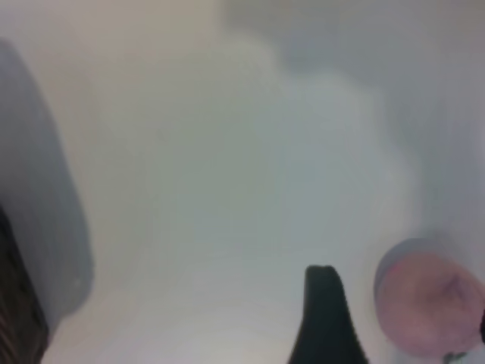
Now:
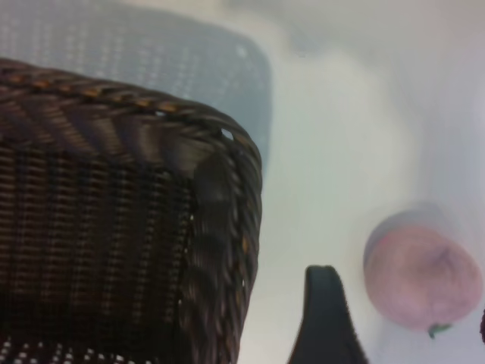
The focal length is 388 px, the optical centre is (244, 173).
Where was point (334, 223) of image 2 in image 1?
[341, 254]
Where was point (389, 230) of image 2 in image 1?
[396, 259]
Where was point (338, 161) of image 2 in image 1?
[342, 192]
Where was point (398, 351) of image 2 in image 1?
out of view
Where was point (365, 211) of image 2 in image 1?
[372, 240]
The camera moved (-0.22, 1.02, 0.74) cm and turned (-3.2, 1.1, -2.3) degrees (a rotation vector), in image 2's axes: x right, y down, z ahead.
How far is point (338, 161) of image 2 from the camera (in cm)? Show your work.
Match in image 1: (342, 192)
Lens distortion: small
With the camera's turn undone = (342, 192) rotated by (3.2, -1.1, 2.3) degrees = (334, 174)
Shift in y = 174 - 161 = 13 px
Pixels from centre = 174 - 173 = 1 px
Depth = (focal length * move down - pixels from centre * move ahead) / shift = (388 * 1.02 - 1 * 0.74) / 13 = (395.76 - 0.74) / 13 = 395.02 / 13 = 30.4 cm
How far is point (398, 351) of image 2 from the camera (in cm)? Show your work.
Match in image 1: out of view, so can't triangulate
Depth ≈ 30.6 cm
